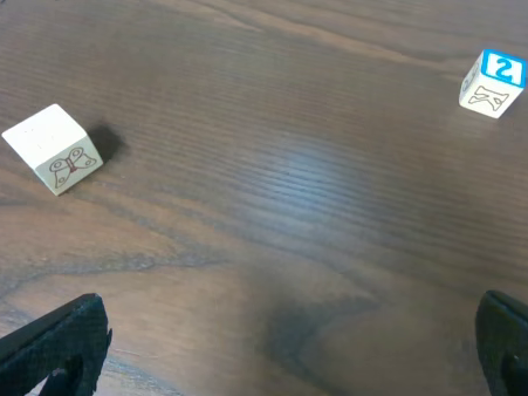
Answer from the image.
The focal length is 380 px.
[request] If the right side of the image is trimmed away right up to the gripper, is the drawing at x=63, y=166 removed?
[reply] no
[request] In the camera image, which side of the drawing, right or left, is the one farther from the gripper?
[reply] left
